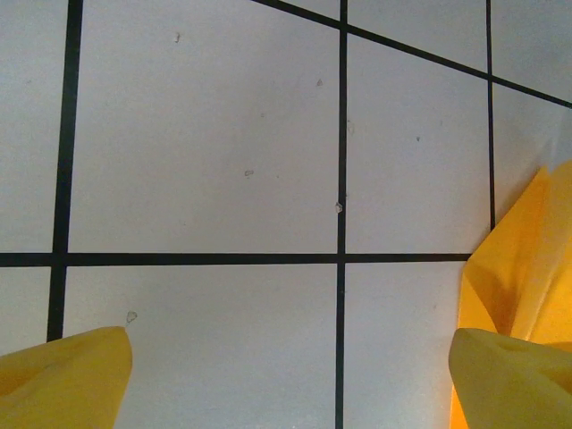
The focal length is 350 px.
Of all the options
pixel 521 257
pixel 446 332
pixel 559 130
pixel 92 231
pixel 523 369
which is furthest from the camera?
pixel 559 130

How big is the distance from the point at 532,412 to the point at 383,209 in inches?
4.01

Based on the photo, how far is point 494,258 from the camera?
7.40 inches

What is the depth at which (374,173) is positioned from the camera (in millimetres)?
156

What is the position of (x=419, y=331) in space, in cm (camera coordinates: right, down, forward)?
(6.3, 5.3, 16.4)

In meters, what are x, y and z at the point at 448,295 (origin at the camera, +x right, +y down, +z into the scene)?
(0.081, 0.039, 0.173)

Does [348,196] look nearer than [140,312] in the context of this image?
No

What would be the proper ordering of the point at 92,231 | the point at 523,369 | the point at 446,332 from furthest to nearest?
the point at 446,332 → the point at 92,231 → the point at 523,369

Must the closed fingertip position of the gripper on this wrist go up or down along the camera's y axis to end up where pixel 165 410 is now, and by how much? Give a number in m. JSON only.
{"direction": "down", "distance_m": 0.029}

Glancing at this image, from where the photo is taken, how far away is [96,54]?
0.359 feet

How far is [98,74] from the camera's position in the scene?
110 millimetres

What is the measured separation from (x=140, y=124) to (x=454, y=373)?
0.387 feet

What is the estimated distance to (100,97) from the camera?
0.11 metres

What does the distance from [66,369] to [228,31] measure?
117mm

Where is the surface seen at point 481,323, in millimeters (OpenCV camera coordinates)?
(101, 55, 181)

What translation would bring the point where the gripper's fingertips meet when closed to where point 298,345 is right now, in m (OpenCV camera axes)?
(0.004, 0.015, 0.042)

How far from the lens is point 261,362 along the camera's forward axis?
129 millimetres

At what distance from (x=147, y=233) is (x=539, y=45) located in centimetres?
25.7

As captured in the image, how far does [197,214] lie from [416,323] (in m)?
0.11

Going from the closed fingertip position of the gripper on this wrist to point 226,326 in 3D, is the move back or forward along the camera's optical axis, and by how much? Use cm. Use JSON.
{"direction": "forward", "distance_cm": 3.0}

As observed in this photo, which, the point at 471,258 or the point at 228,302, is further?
the point at 471,258

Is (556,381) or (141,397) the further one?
(141,397)

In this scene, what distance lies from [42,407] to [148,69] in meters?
0.10

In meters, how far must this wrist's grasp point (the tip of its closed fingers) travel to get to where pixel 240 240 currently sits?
0.05

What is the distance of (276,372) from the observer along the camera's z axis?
13.1cm

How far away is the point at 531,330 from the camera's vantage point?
19.1cm

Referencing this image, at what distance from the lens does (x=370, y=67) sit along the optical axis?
15.8 cm
